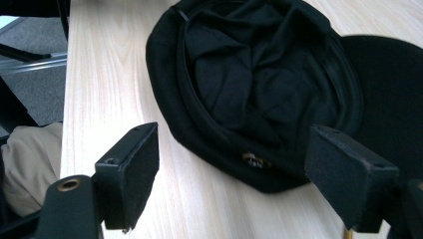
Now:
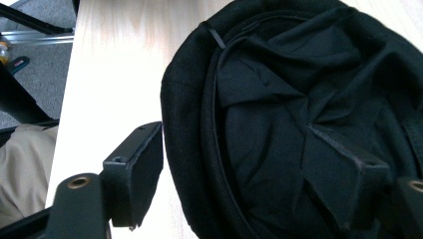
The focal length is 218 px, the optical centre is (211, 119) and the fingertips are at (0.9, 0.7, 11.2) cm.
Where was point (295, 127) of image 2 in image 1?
[243, 67]
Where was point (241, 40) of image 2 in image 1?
[200, 12]
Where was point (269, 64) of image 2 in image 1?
[221, 28]
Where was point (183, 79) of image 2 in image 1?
[161, 41]
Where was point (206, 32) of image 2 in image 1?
[174, 12]
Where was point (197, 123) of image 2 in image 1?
[174, 70]
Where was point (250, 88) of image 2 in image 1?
[209, 43]
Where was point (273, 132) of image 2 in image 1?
[228, 71]
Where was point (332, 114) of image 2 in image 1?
[269, 58]
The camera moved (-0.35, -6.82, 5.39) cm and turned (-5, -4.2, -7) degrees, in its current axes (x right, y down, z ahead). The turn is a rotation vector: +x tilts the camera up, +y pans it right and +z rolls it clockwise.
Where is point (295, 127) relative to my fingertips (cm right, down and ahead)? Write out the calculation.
In image 1: (243, 67)
Lens distortion: small
Without the rotation = (243, 67) rotated by (5, 4.2, 7) degrees = (268, 51)
Parallax in y = 51 - 127 = -76 px
Pixels from centre = 51 - 119 = -68 px
Depth = (focal length * move down - pixels from centre * move ahead) / parallax = (218 * (-6.82) - (-68) * 5.39) / (-76) = (-1486.76 - (-366.52)) / (-76) = -1120.24 / (-76) = 14.7 cm
Right of the camera = (x - centre x) * depth / focal length = (295 - 211) * 14.7 / 218 = 5.7 cm
Down from the camera = (y - centre y) * depth / focal length = (127 - 119) * 14.7 / 218 = 0.5 cm
From the fingertips = (right, down, depth) - fingertips = (5.7, 0.5, 14.7) - (0.9, 0.7, 11.2) = (4.8, -0.2, 3.5) cm
Between the fingers? no
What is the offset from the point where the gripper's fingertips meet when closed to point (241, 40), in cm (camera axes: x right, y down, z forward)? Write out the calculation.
In image 1: (200, 12)
Lens distortion: small
Without the rotation = (200, 12) rotated by (5, 4.2, 7) degrees = (231, -12)
Parallax in y = -12 - 40 = -52 px
Pixels from centre = -12 - 119 = -131 px
Depth = (focal length * move down - pixels from centre * move ahead) / parallax = (218 * (-6.82) - (-131) * 5.39) / (-52) = (-1486.76 - (-706.09)) / (-52) = -780.67 / (-52) = 15.0 cm
Right of the camera = (x - centre x) * depth / focal length = (241 - 211) * 15.0 / 218 = 2.1 cm
Down from the camera = (y - centre y) * depth / focal length = (40 - 119) * 15.0 / 218 = -5.4 cm
From the fingertips = (right, down, depth) - fingertips = (2.1, -5.4, 15.0) - (0.9, 0.7, 11.2) = (1.2, -6.1, 3.8) cm
Between the fingers? no
